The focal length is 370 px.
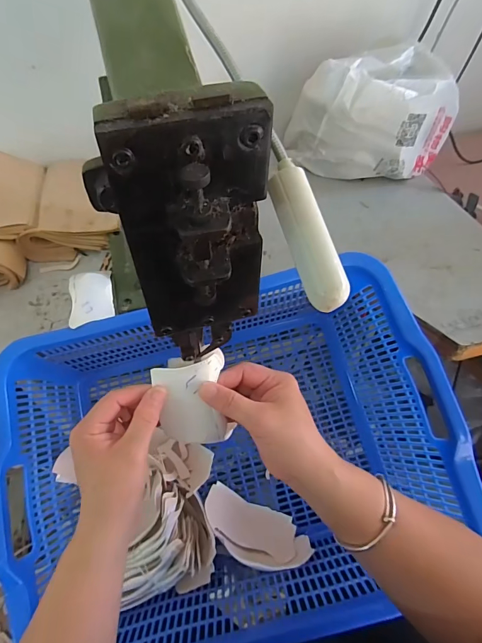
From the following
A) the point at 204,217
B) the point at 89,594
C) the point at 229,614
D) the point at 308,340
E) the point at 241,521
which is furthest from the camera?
the point at 308,340

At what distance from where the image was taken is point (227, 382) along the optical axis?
1.066 feet

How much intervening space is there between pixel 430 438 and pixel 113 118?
1.635 ft

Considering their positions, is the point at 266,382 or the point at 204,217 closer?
the point at 204,217

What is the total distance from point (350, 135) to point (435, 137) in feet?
0.61

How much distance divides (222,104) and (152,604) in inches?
23.09

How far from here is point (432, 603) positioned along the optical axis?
1.006 feet

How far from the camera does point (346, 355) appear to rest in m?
0.61

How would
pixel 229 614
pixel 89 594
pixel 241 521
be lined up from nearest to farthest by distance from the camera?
1. pixel 89 594
2. pixel 229 614
3. pixel 241 521

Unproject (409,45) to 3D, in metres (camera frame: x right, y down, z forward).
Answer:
(0.274, -0.454, 0.604)

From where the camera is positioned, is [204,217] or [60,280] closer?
[204,217]

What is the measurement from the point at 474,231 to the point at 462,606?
0.52 metres

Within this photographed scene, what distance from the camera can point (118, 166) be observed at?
150 millimetres

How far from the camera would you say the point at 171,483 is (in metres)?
0.52

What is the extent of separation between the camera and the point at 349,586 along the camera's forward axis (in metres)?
0.45

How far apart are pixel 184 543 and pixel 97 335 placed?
0.965 ft

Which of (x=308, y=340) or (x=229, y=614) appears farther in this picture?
(x=308, y=340)

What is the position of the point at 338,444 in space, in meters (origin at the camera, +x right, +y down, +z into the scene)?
(0.145, 0.185, 0.584)

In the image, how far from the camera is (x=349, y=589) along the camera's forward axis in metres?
0.45

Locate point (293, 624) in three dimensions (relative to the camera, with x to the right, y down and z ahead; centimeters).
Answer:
(5.5, 32.8, 42.1)

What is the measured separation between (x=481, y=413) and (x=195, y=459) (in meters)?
0.64

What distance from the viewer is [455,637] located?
297 mm

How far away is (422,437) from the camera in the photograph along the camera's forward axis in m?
0.49
